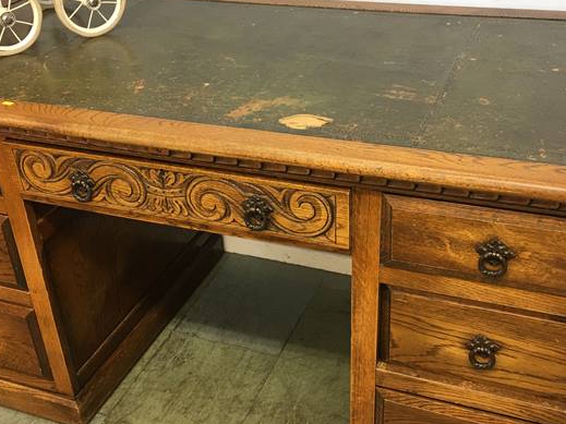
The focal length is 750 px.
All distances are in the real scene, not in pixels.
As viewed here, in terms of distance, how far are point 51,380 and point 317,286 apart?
781mm

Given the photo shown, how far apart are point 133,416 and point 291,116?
867 mm

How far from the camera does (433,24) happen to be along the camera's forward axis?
1.55 m

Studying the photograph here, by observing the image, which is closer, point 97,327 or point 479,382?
point 479,382

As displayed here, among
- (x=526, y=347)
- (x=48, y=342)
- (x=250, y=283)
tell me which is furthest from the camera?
(x=250, y=283)

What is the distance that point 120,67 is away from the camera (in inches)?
55.1

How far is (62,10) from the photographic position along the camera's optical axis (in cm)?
148

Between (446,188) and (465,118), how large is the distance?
16 cm

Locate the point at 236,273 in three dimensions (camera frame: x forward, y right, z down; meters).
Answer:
(2.17, -0.14, 0.18)

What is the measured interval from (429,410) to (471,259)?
0.33m

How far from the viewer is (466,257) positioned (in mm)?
1096

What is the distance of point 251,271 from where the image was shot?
7.11 feet

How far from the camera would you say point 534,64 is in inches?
52.3

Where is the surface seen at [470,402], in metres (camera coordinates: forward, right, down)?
(1.24, 0.31, 0.32)

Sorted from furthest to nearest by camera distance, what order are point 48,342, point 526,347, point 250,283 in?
point 250,283 → point 48,342 → point 526,347

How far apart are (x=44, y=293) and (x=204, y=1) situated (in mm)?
771

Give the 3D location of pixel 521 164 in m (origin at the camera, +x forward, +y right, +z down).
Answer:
(1.01, 0.32, -0.06)

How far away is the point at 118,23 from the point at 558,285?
1.06 m

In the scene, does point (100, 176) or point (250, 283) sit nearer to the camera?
point (100, 176)

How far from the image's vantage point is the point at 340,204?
1.13 meters

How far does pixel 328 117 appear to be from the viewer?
1.18m

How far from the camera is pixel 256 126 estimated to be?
1154 mm

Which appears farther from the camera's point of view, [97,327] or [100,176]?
[97,327]
